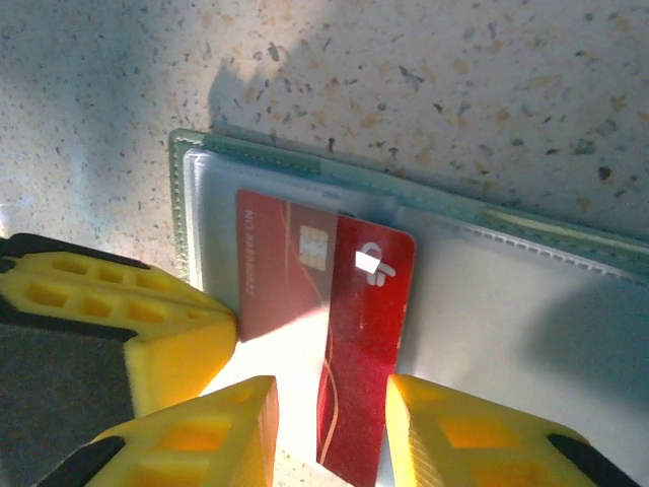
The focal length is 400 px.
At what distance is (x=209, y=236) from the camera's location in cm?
13.2

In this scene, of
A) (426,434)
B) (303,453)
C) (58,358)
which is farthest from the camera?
(303,453)

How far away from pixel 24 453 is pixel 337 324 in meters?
0.081

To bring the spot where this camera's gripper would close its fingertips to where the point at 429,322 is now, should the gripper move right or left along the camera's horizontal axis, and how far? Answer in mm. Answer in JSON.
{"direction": "right", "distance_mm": 23}

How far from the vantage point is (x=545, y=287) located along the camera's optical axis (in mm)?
79

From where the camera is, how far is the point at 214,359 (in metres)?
0.120

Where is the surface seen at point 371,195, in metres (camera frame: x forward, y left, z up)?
(0.093, -0.011, 0.012)

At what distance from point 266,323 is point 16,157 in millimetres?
215

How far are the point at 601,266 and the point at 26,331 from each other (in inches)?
4.63

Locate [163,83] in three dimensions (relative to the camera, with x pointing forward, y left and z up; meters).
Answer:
(0.136, 0.056, 0.056)

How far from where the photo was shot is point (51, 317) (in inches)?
3.60

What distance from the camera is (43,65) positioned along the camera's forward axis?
184 millimetres

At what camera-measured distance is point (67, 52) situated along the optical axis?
0.548ft

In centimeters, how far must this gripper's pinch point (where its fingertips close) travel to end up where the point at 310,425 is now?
4.2

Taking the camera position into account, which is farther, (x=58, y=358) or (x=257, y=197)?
(x=257, y=197)

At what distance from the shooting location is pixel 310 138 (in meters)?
0.106

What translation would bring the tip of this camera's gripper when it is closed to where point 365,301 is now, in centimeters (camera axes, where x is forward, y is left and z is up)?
(0.8, -0.9, 2.1)

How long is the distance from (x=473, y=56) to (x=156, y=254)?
5.69 inches

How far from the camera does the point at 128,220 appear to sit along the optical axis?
178 millimetres

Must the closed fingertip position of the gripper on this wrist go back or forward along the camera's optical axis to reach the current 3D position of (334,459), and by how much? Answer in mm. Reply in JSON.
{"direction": "forward", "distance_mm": 32}

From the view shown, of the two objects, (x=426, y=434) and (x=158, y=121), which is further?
(x=158, y=121)

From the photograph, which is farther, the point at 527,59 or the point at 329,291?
the point at 329,291

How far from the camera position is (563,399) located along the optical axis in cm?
8.3

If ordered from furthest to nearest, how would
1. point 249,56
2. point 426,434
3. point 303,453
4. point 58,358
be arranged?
point 303,453
point 249,56
point 58,358
point 426,434

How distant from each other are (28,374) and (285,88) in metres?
0.092

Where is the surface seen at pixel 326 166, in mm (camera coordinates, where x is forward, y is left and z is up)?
(105, 0, 21)
